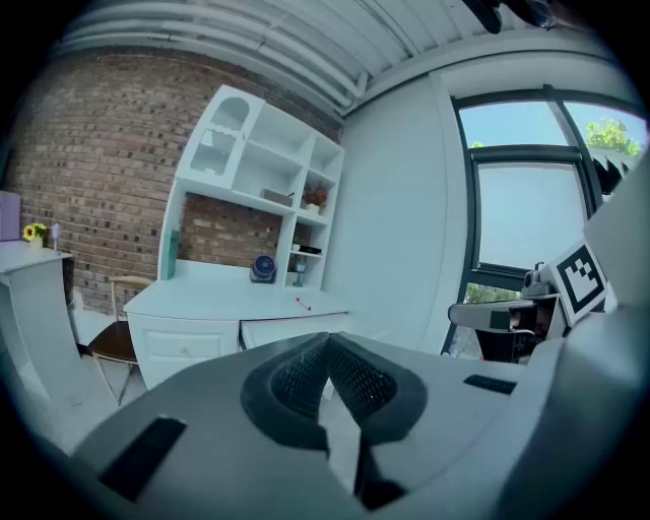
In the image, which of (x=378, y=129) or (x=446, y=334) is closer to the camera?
(x=446, y=334)

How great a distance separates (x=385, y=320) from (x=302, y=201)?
101.6 centimetres

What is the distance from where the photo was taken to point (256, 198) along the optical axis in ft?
2.58

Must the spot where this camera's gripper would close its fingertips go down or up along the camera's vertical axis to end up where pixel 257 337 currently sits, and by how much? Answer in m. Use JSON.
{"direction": "down", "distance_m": 0.270}

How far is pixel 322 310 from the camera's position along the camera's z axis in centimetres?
71.2

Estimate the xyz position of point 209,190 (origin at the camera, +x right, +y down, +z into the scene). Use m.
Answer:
(-0.664, -0.379, 0.697)

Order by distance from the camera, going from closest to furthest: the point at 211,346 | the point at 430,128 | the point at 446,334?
the point at 211,346 → the point at 446,334 → the point at 430,128

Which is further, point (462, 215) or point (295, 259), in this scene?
point (295, 259)

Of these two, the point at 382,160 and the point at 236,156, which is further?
the point at 382,160

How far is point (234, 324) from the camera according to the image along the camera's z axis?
18.35 inches

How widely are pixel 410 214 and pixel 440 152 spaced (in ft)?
1.48

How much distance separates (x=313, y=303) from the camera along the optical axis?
800 mm

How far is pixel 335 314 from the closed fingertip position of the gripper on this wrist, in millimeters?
712

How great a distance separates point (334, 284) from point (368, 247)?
0.41 metres

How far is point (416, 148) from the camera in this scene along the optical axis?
0.82 m

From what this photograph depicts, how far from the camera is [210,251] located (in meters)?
0.91

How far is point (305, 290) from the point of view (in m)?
1.01

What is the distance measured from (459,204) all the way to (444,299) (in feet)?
1.62

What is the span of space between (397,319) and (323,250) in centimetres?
67.9

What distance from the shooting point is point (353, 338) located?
0.10 metres

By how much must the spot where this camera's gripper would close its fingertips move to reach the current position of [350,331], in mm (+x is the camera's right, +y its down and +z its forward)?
(120, 358, 689)

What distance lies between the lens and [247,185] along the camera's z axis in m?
0.94

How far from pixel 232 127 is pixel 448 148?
1263 mm

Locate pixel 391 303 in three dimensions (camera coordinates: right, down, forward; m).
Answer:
(0.378, 0.271, 0.855)

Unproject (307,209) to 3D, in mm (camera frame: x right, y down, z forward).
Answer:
(-154, -357, 1104)

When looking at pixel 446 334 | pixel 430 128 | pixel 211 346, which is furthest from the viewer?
pixel 430 128

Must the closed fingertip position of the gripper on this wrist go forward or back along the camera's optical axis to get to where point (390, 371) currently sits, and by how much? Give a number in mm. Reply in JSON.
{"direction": "back", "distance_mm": 52}
